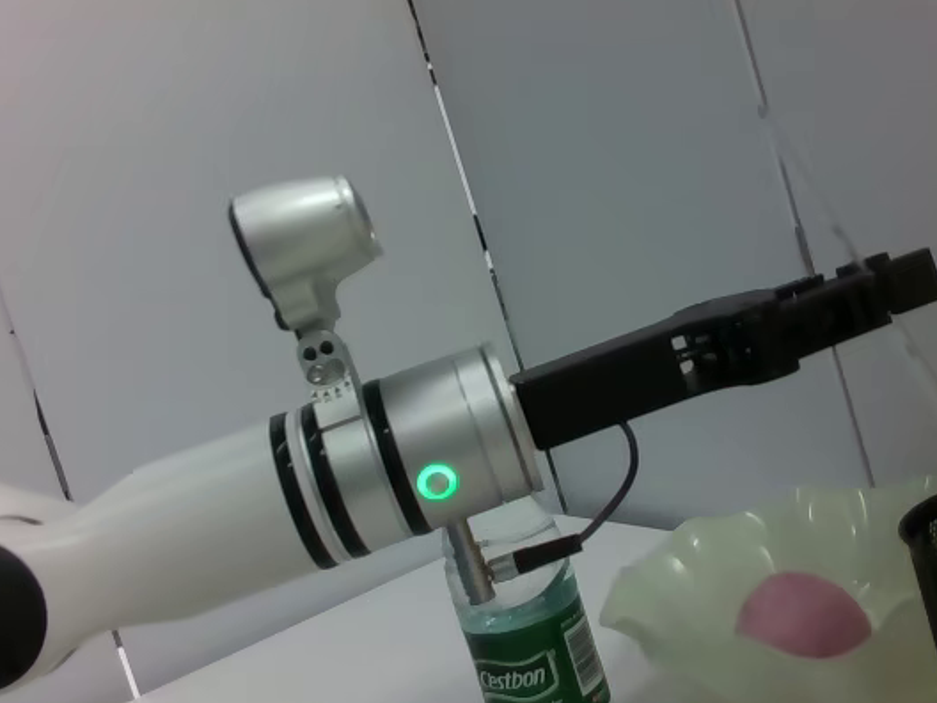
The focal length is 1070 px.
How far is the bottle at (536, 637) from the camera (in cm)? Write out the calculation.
Actual span ≈ 5.5 cm
Opposite edges: (473, 657), (587, 622)
Apparent span = √((587 - 473)² + (657 - 622)²) = 119 px
Depth = focal length · actual span / apparent span = 1070 · 5.5 / 119 = 49.5 cm
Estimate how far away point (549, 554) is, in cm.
47.5
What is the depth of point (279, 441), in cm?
38.6
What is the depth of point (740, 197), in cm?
66.7
